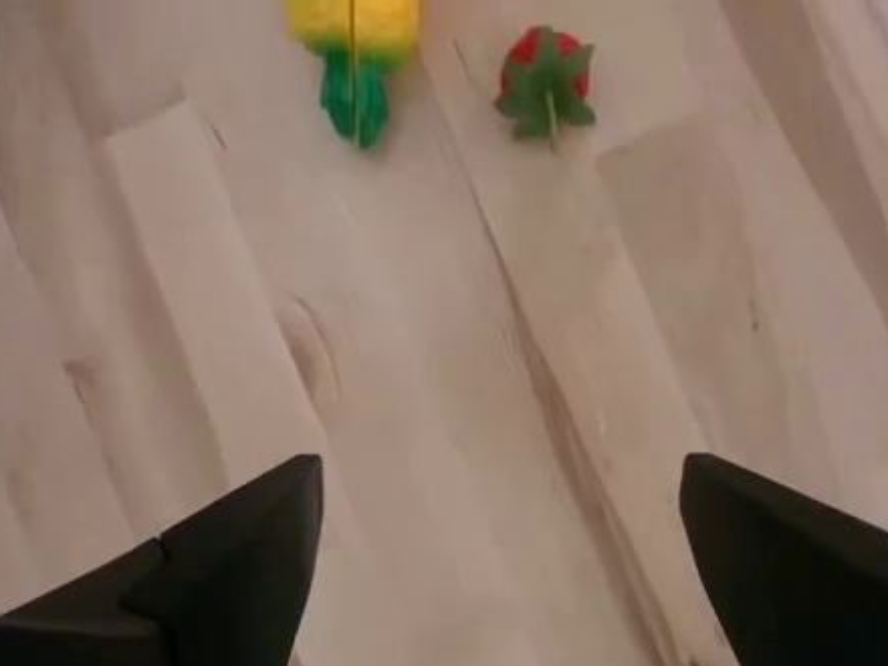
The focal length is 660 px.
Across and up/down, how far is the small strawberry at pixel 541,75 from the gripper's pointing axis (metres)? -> It's 0.020 metres right and 0.071 metres up in the gripper's frame.
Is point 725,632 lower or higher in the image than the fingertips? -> In the image, point 725,632 appears lower than the fingertips.
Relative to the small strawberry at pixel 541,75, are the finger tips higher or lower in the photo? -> In the photo, the finger tips appear lower than the small strawberry at pixel 541,75.
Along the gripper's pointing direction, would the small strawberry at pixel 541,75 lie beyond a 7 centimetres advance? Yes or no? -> Yes
